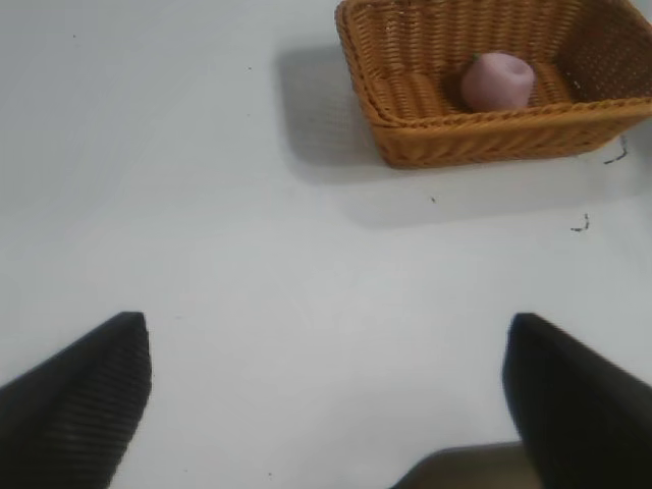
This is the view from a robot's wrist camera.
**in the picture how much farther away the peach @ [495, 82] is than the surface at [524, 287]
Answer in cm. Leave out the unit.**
6.6

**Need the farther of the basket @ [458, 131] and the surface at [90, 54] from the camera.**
surface at [90, 54]

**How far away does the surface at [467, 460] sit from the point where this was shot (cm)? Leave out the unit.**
30.3

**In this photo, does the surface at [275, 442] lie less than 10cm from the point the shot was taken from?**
No

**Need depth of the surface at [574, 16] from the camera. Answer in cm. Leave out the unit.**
48.9

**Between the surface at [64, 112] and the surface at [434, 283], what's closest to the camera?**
surface at [434, 283]

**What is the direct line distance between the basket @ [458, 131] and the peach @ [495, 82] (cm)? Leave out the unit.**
10.1

